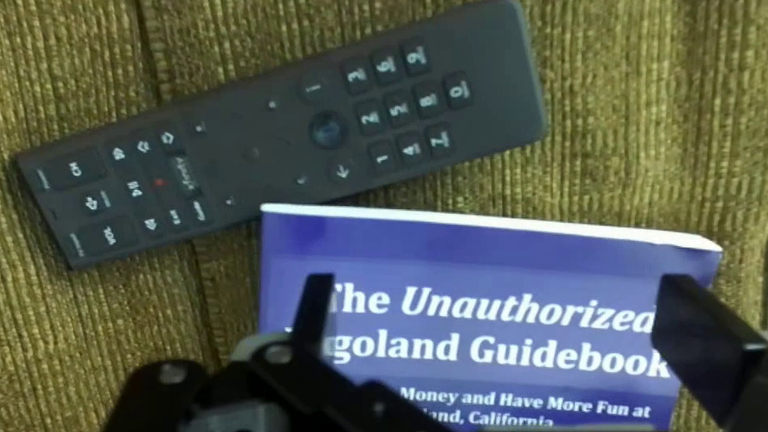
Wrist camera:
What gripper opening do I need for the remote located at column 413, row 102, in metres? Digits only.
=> 0.043
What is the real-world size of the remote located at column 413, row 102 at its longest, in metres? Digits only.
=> 0.170
